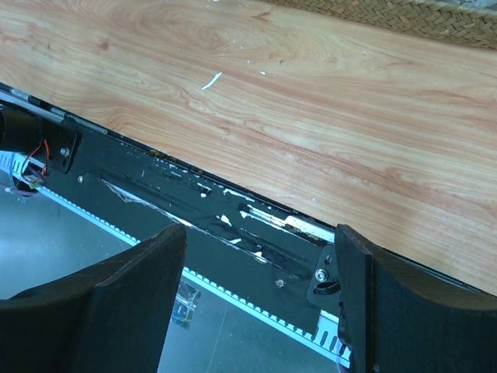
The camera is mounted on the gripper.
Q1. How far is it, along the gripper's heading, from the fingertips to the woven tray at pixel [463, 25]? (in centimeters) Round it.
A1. 20

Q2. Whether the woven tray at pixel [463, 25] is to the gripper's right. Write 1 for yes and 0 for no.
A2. 1

